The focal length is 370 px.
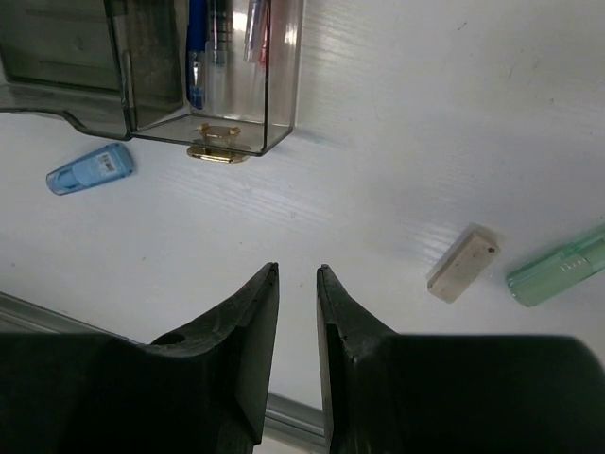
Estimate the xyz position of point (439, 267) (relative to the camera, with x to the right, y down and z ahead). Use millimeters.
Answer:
(94, 31, 271)

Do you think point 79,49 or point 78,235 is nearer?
point 79,49

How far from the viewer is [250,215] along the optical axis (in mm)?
288

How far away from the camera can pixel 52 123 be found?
0.294 meters

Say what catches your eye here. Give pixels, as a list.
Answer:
- narrow clear bin (274, 76)

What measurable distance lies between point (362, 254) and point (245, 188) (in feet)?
0.333

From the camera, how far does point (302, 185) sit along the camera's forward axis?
0.268 metres

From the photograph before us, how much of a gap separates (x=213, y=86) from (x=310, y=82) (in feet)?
0.215

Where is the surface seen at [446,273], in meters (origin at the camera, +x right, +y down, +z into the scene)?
(0.095, 0.035, 0.260)

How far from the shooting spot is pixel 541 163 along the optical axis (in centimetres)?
22.6

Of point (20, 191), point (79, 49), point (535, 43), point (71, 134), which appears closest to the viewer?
point (535, 43)

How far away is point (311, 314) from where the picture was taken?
0.316 meters

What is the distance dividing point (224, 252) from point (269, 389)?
156 mm

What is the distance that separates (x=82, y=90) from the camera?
27.4 centimetres

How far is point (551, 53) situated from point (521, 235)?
0.112 meters

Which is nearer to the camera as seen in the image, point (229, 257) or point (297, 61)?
point (297, 61)

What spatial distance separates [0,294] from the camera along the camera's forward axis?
401 mm

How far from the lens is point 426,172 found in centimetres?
24.4
